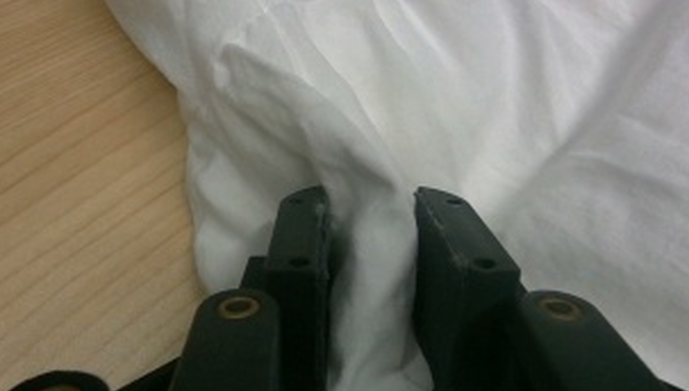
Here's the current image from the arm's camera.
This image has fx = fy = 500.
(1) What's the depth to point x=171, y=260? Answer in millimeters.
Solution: I'd estimate 119 mm.
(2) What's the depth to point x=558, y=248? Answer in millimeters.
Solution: I'd estimate 117 mm.
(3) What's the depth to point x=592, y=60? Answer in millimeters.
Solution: I'd estimate 165 mm.
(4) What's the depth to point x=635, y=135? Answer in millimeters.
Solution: I'd estimate 142 mm.
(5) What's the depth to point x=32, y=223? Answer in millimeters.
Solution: I'd estimate 122 mm.
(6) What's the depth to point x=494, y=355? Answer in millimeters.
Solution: I'd estimate 76 mm.
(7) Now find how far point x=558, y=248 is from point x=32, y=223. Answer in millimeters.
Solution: ~130 mm
